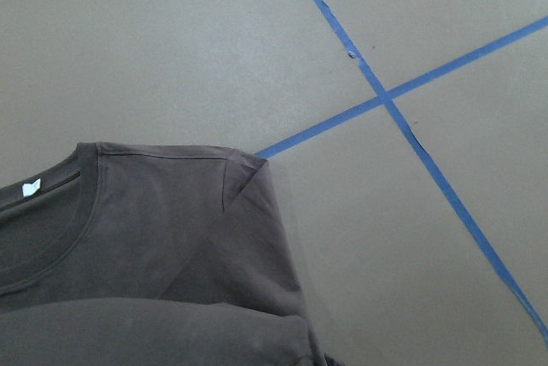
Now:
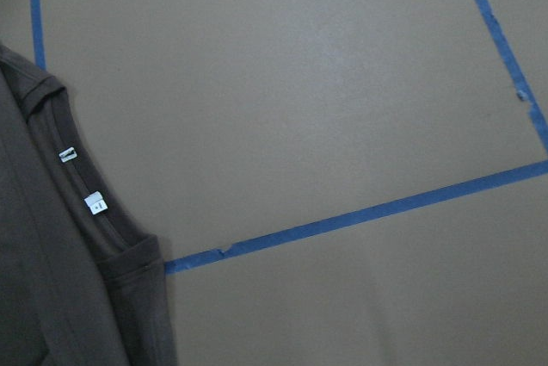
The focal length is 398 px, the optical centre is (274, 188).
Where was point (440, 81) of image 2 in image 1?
[291, 53]
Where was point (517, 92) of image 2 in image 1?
[348, 52]
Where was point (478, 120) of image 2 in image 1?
[324, 77]
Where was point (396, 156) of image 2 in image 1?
[267, 113]
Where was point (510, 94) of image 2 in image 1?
[343, 54]
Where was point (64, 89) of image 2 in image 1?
out of view
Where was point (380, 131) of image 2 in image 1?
[253, 97]
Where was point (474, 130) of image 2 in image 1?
[322, 84]
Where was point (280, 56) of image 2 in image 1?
[166, 55]
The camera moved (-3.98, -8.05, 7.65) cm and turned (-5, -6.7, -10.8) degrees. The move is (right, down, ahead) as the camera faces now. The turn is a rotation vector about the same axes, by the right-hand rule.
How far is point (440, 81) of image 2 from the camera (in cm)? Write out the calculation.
Same point in image 1: (291, 53)
Lens distortion: small
Corrected for the turn = (291, 53) rotated by (5, 6.7, 10.8) degrees = (369, 21)
Parallax in x = 369 - 440 = -71 px
Pixels from centre = 369 - 274 = 95 px
Depth = (focal length * move right - pixels from centre * move ahead) / parallax = (398 * (-3.98) - 95 * 7.65) / (-71) = (-1584.04 - 726.75) / (-71) = -2310.79 / (-71) = 32.5 cm
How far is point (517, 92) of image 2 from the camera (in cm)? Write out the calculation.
Same point in image 1: (348, 52)
Lens distortion: small
Corrected for the turn = (348, 52) rotated by (5, 6.7, 10.8) degrees = (430, 29)
Parallax in x = 430 - 517 = -87 px
Pixels from centre = 430 - 274 = 156 px
Depth = (focal length * move right - pixels from centre * move ahead) / parallax = (398 * (-3.98) - 156 * 7.65) / (-87) = (-1584.04 - 1193.4) / (-87) = -2777.44 / (-87) = 31.9 cm
